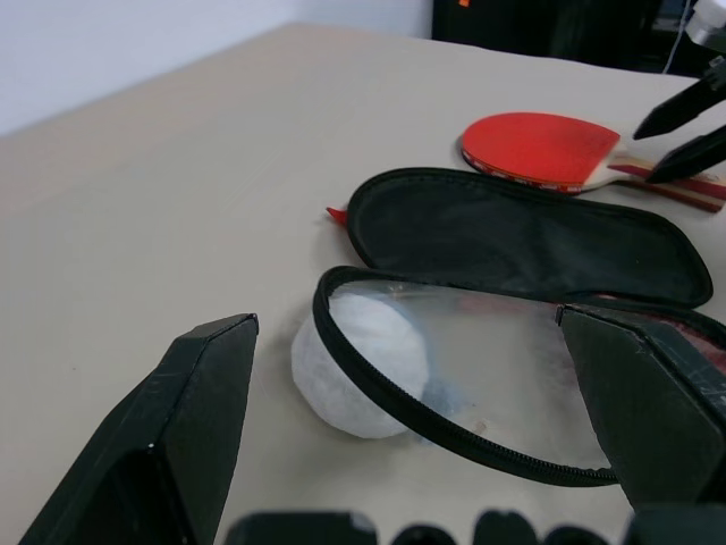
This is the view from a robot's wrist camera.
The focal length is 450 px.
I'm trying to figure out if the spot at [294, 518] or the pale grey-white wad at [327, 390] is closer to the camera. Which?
It's the spot at [294, 518].

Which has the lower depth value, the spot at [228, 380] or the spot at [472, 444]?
The spot at [228, 380] is nearer.

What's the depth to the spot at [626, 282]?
Maybe 27.4 centimeters.

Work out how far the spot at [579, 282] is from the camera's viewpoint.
Estimated at 27.3 centimeters.

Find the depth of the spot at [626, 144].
Somewhere near 40.4 centimeters.

